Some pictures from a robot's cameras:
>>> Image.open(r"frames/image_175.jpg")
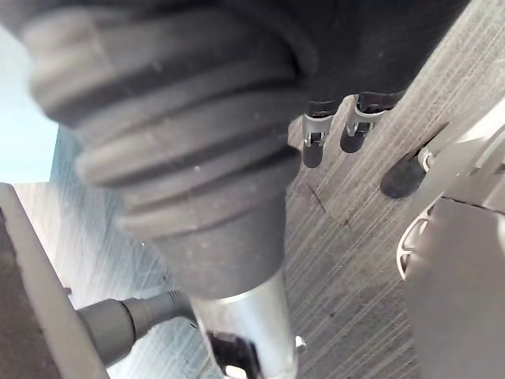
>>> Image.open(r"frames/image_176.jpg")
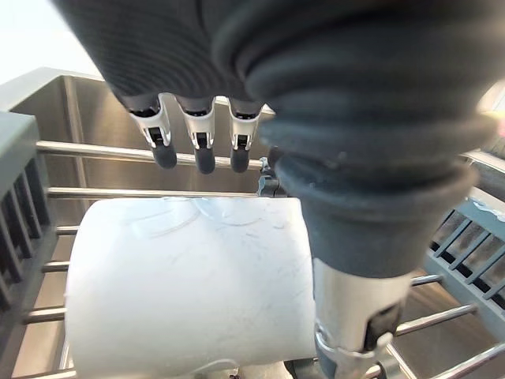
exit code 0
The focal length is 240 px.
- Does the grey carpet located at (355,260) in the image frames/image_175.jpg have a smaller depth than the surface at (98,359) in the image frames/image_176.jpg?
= no
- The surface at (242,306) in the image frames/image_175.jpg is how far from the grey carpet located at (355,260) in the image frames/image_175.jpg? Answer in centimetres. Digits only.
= 59.0
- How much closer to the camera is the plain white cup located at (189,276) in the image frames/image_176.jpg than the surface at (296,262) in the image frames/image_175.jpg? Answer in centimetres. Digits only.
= 56.8
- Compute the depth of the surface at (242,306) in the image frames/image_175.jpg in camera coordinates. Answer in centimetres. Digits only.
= 6.6
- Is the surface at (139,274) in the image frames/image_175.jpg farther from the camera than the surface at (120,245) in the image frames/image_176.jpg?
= yes
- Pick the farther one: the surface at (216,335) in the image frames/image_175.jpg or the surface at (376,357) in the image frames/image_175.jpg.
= surface at (376,357) in the image frames/image_175.jpg
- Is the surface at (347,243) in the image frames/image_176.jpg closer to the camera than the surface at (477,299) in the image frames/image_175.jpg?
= yes
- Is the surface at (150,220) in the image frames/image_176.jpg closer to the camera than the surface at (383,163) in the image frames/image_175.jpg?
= yes
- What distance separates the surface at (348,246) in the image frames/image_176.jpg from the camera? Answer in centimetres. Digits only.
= 6.1
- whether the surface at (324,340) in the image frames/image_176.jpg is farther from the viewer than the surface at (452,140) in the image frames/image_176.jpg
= yes
